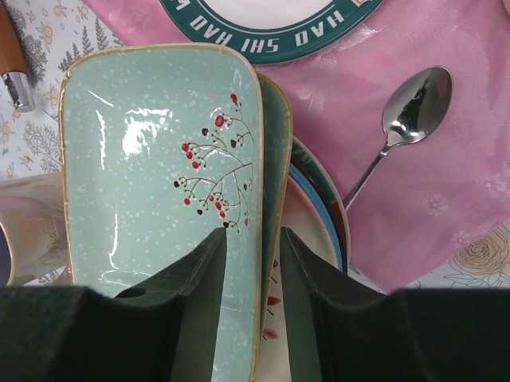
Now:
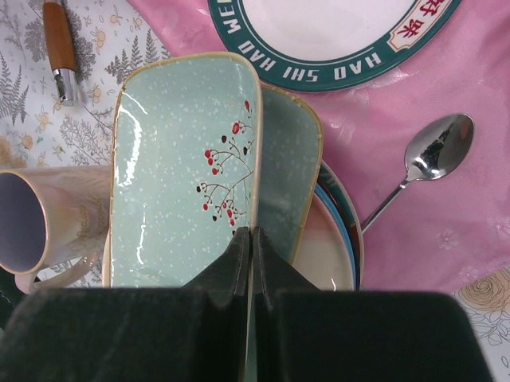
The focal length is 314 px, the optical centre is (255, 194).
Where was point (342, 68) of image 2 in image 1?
[303, 32]
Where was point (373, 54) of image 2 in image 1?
[335, 12]
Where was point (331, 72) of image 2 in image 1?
[292, 39]
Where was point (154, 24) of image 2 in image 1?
[99, 10]
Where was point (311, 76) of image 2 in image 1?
[271, 46]
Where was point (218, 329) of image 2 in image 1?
on the gripper
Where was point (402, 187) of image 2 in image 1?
[383, 154]
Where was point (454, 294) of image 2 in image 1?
[449, 261]
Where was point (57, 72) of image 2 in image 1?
[6, 76]
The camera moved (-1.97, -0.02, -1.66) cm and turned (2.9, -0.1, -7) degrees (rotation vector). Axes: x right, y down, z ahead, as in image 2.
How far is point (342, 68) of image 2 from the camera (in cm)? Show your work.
In image 1: (303, 32)
Lens distortion: small
Without the rotation = (303, 32) rotated by (-2.9, 0.1, 7) degrees = (320, 58)
Parallax in x = 320 - 342 = -22 px
Pixels from centre = 320 - 255 = 65 px
Depth = (focal length · move right - pixels from centre · move ahead) / parallax = (314 · (-1.97) - 65 · (-1.66)) / (-22) = (-618.58 - (-107.9)) / (-22) = -510.68 / (-22) = 23.2 cm
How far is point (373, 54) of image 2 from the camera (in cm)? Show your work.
In image 1: (335, 12)
Lens distortion: small
Without the rotation = (335, 12) rotated by (-2.9, 0.1, 7) degrees = (354, 43)
Parallax in x = 354 - 373 = -19 px
Pixels from centre = 354 - 255 = 99 px
Depth = (focal length · move right - pixels from centre · move ahead) / parallax = (314 · (-1.97) - 99 · (-1.66)) / (-19) = (-618.58 - (-164.34)) / (-19) = -454.24 / (-19) = 23.9 cm
